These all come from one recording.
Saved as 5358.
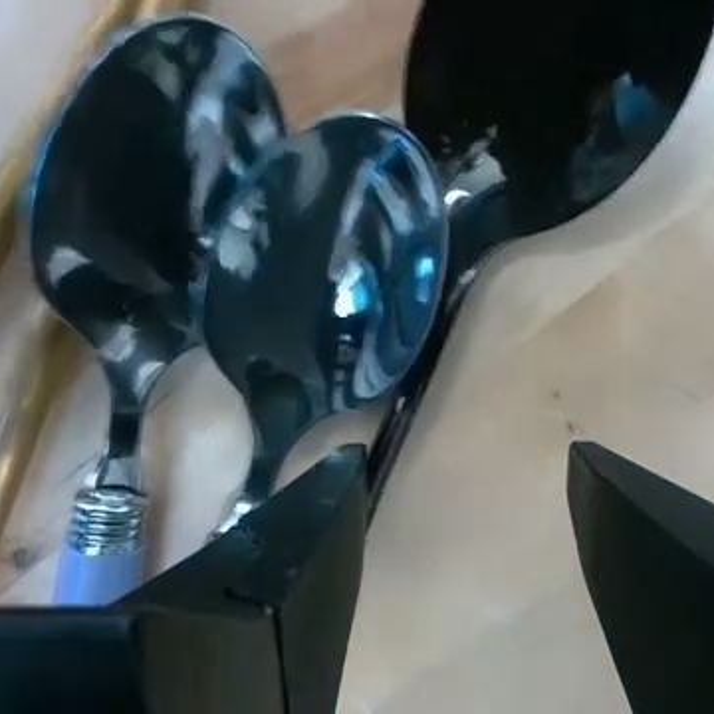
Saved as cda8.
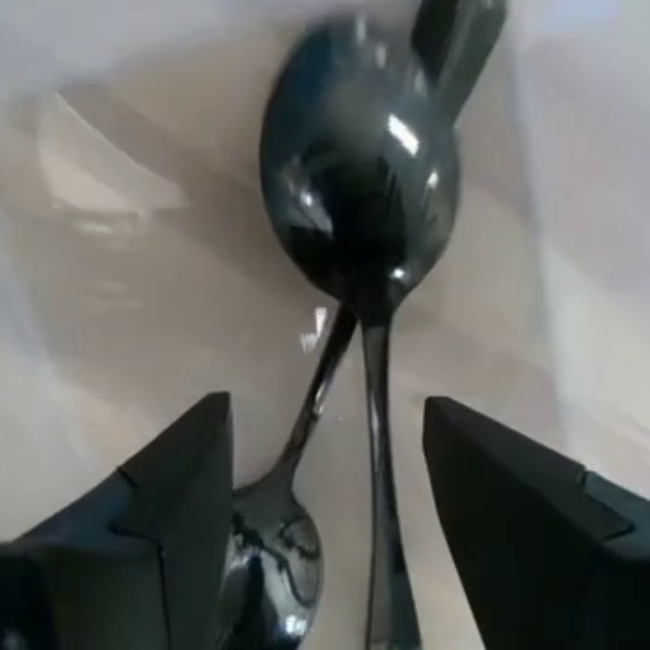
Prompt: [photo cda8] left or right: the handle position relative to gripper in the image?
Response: right

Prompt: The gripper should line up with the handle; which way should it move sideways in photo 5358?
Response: left

